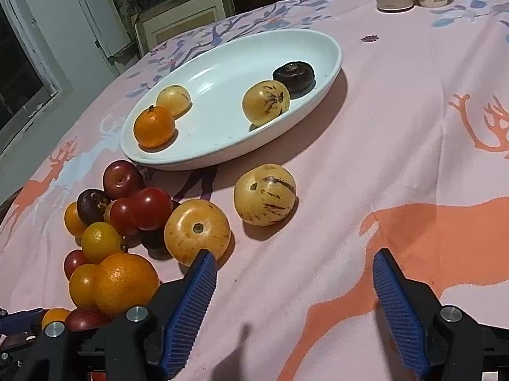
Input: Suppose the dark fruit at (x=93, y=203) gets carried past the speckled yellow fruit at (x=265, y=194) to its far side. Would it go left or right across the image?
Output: Right.
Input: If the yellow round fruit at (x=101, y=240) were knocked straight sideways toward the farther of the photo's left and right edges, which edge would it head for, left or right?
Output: Right.
